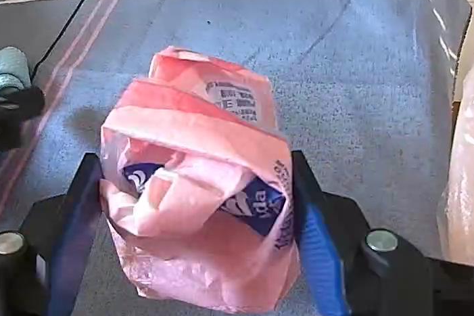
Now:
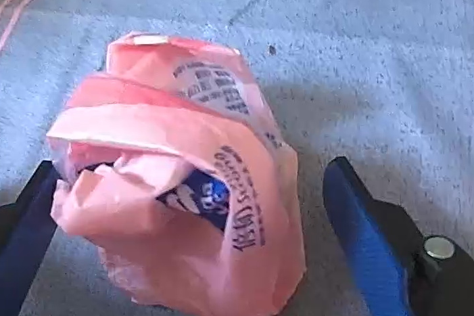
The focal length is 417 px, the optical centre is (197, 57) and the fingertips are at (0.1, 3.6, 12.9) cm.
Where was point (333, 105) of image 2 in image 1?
[301, 132]
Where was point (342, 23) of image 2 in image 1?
[310, 73]
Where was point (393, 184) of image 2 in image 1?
[342, 184]
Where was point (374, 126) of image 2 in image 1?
[329, 145]
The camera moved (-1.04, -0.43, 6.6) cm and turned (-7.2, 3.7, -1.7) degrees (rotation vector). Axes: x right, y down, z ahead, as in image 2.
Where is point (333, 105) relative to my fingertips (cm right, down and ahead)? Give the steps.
In image 1: (301, 132)
Lens distortion: small
With the camera's turn undone = (301, 132) rotated by (7.2, -3.7, 1.7) degrees = (270, 81)
Parallax in x = 270 - 333 = -63 px
Pixels from centre = 270 - 197 = 73 px
Depth = (focal length * move right - pixels from centre * move ahead) / parallax = (417 * (-1.04) - 73 * 6.6) / (-63) = (-433.68 - 481.8) / (-63) = -915.48 / (-63) = 14.5 cm
Right of the camera ≈ 4.9 cm
Down from the camera ≈ 1.7 cm
From the fingertips = (right, down, depth) - fingertips = (4.9, 1.7, 14.5) - (0.1, 3.6, 12.9) = (4.8, -1.9, 1.6) cm
Between the fingers? no
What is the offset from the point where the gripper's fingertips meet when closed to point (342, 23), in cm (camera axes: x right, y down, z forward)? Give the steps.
In image 1: (310, 73)
Lens distortion: small
With the camera's turn undone = (310, 73) rotated by (7.2, -3.7, 1.7) degrees = (282, 24)
Parallax in x = 282 - 342 = -60 px
Pixels from centre = 282 - 197 = 85 px
Depth = (focal length * move right - pixels from centre * move ahead) / parallax = (417 * (-1.04) - 85 * 6.6) / (-60) = (-433.68 - 561) / (-60) = -994.68 / (-60) = 16.6 cm
Right of the camera ≈ 6.0 cm
Down from the camera ≈ -1.4 cm
From the fingertips = (right, down, depth) - fingertips = (6.0, -1.4, 16.6) - (0.1, 3.6, 12.9) = (5.9, -5.0, 3.7) cm
Between the fingers? no
